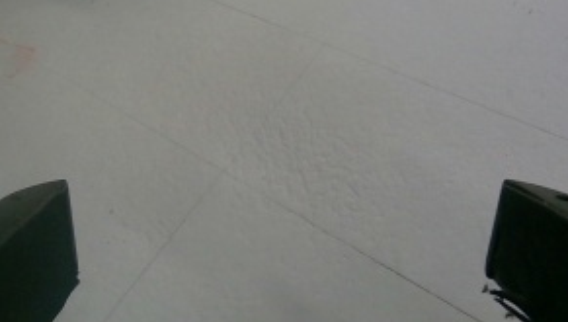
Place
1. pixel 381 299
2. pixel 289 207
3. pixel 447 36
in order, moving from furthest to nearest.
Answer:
1. pixel 447 36
2. pixel 289 207
3. pixel 381 299

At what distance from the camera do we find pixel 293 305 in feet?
0.55

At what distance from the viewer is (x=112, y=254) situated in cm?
18.1

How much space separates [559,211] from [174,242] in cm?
14.4

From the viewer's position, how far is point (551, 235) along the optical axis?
82mm

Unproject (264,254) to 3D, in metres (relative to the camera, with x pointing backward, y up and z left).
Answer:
(-0.179, -0.040, 0.009)

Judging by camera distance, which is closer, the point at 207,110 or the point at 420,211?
the point at 420,211

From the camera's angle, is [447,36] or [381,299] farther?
[447,36]

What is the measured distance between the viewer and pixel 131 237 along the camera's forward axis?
18.5 cm

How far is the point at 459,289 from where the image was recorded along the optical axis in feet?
0.56

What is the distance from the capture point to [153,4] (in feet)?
0.85

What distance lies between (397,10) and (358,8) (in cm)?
2.1

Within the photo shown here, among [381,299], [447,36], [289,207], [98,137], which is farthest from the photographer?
[447,36]

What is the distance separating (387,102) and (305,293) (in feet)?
0.33

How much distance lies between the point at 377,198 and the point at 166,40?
0.15 meters

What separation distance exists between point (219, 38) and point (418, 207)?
142 mm

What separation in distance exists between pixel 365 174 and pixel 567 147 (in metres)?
0.09

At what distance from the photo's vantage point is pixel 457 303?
168mm

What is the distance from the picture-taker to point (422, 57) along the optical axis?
228 millimetres

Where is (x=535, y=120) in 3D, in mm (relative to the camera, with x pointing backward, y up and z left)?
(-206, 19, -115)

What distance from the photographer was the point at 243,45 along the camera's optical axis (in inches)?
9.39

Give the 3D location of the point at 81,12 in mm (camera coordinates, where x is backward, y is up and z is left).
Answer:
(-261, 95, 130)

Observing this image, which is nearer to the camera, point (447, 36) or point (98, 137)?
point (98, 137)
